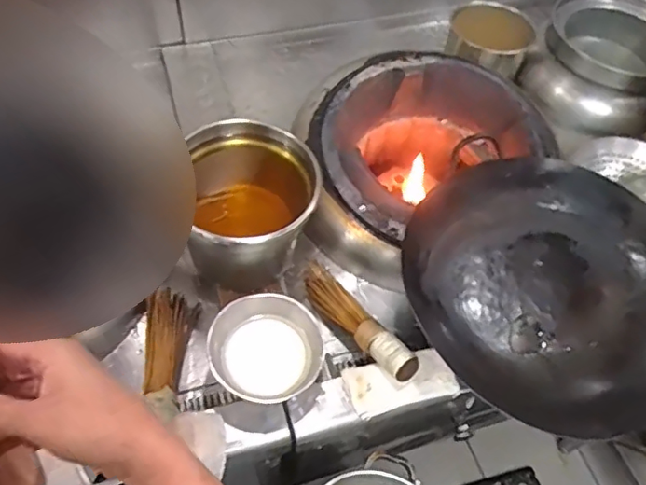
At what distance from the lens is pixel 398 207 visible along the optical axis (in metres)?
1.012

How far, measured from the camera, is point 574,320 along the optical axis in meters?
0.928

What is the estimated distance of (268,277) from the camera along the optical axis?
0.950m

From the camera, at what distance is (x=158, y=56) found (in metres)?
1.337

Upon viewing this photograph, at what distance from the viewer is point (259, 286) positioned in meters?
0.958

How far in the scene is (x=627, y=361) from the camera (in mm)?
829

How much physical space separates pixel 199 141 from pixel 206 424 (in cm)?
44.4

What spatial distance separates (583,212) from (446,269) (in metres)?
0.262

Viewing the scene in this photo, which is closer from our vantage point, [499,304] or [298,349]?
[298,349]

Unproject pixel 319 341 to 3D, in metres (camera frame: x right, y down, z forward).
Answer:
(-0.006, 0.149, 0.837)

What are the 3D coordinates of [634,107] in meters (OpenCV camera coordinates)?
(0.721, -0.312, 1.329)

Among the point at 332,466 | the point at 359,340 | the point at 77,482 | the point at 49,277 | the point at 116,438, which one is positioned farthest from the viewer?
the point at 49,277

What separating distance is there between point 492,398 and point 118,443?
0.615 metres

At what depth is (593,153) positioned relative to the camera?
3.731 ft

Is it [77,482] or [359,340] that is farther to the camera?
[359,340]

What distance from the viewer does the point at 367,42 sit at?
144.2 cm

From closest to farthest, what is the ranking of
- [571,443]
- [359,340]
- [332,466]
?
1. [359,340]
2. [332,466]
3. [571,443]

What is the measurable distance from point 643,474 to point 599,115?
933 mm

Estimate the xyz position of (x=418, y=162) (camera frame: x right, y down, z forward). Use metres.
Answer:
(0.203, -0.171, 1.206)

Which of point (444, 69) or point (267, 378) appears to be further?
point (444, 69)

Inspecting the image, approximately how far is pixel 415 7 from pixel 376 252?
2.488ft

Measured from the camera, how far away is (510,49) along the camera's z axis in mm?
1356

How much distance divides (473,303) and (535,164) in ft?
0.865
